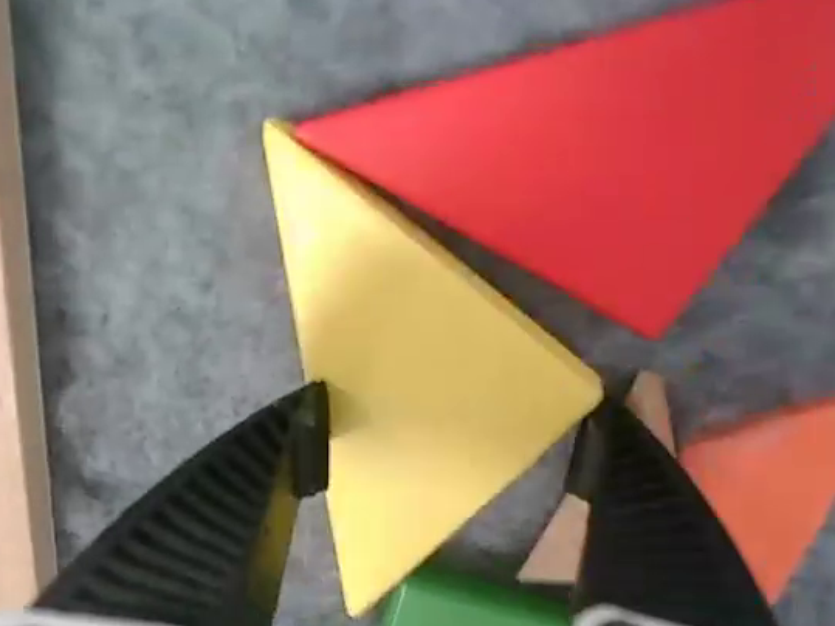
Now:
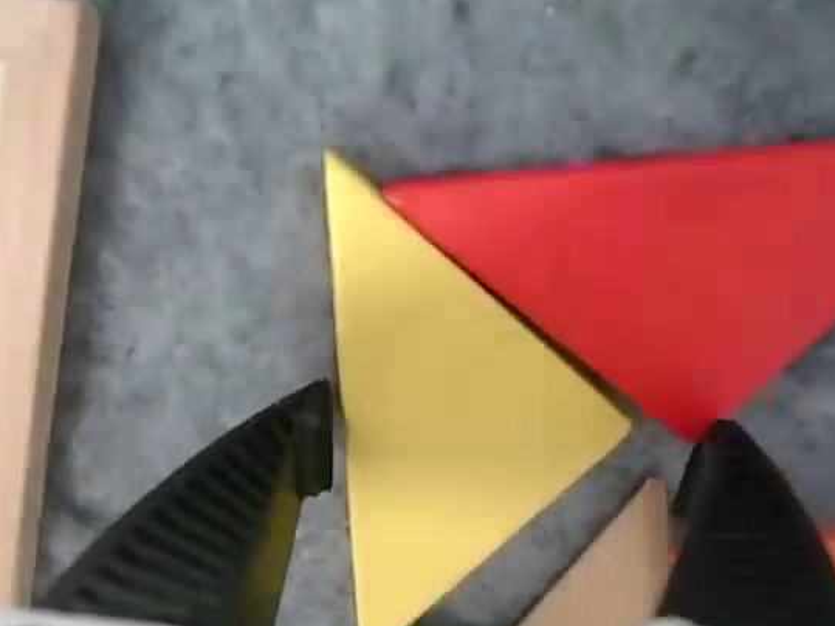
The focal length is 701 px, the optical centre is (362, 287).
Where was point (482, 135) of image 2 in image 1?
[401, 34]
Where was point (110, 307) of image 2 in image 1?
[76, 278]
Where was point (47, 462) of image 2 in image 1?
[46, 440]
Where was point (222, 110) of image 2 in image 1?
[140, 57]
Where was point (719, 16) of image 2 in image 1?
out of view
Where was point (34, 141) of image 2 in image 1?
out of view
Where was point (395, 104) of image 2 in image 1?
[308, 18]
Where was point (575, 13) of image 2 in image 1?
out of view
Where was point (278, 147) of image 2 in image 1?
[202, 85]
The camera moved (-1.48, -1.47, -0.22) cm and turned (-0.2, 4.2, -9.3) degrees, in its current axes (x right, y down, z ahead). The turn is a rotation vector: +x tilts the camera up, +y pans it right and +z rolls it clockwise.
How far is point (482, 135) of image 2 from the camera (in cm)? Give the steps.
Same point in image 1: (401, 34)
Lens distortion: small
Corrected for the turn = (401, 34) rotated by (0.2, -4.2, 9.3) degrees = (390, 38)
Parallax in y = 38 - 135 = -97 px
Pixels from centre = 38 - 287 = -249 px
Depth = (focal length × move down - pixels from centre × move ahead) / parallax = (701 × (-1.47) - (-249) × (-0.22)) / (-97) = (-1030.47 - 54.78) / (-97) = -1085.25 / (-97) = 11.2 cm
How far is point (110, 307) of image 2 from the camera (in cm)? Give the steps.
Same point in image 1: (76, 278)
Lens distortion: small
Corrected for the turn = (76, 278) rotated by (0.2, -4.2, 9.3) degrees = (20, 223)
Parallax in x = 20 - 110 = -90 px
Pixels from centre = 20 - 362 = -342 px
Depth = (focal length × move right - pixels from centre × move ahead) / parallax = (701 × (-1.48) - (-342) × (-0.22)) / (-90) = (-1037.48 - 75.24) / (-90) = -1112.72 / (-90) = 12.4 cm
